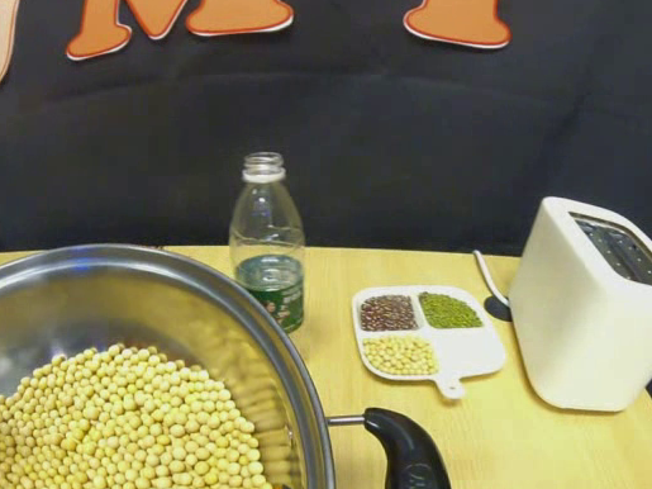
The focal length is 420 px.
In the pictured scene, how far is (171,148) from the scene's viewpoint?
0.624 m

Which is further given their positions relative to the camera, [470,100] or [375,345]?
[470,100]

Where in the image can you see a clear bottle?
[266,232]

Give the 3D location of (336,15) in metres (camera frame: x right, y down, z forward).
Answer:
(0.007, -0.398, 0.523)

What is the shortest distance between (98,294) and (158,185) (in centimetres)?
48.4

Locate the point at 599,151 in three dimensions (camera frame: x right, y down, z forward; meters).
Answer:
(0.468, -0.213, 0.581)

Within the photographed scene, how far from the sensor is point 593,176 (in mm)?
607

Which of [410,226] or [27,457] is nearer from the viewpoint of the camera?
[27,457]

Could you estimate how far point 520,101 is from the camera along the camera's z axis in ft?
1.864

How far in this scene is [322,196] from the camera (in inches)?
26.59

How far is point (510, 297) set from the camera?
1.559 feet

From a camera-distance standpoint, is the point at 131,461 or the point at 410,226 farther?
the point at 410,226

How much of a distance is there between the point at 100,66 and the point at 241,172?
1.086ft

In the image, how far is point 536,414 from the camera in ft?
1.037

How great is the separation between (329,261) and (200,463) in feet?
1.522

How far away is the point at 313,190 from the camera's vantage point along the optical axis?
67.0 cm

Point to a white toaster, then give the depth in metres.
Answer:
(604, 308), 0.267 metres

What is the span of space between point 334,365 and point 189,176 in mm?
447

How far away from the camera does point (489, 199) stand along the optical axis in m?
0.661
